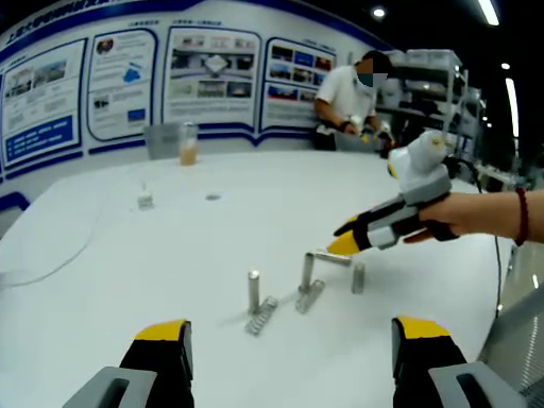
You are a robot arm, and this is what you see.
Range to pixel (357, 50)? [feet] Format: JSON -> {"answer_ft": 8.1}
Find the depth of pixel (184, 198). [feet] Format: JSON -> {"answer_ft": 1.8}
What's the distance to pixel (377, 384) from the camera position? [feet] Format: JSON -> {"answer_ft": 0.5}
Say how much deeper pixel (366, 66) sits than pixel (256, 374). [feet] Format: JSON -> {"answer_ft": 3.6}
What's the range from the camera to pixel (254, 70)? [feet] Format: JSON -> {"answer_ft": 6.7}
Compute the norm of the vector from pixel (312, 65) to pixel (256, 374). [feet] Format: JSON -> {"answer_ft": 9.3}
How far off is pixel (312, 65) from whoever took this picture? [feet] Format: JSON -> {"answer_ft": 7.5}
